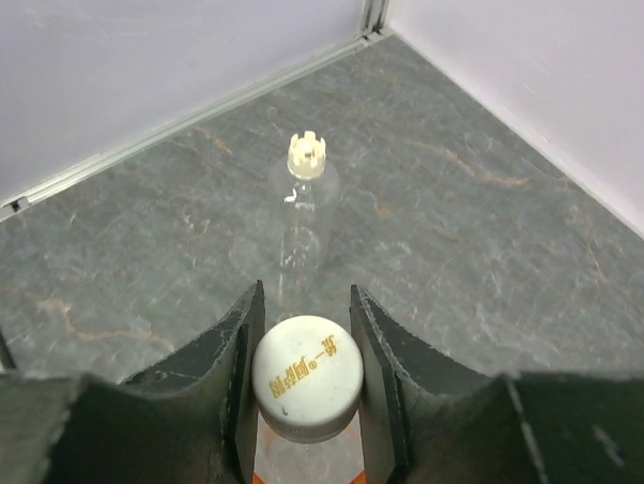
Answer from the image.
Range to the spot at (537, 162) in centimetres? Roughly is fine. Digits only.
Answer:
61
How far away from the viewer does the spot at (112, 464) sit in centimetres? Roughly is fine. Digits only.
Answer:
4
Estimate, in the real 3D scene, the distance from the spot at (165, 280) to the spot at (9, 322). In centimetres, please. Roughly is fine. Digits only.
Answer:
16
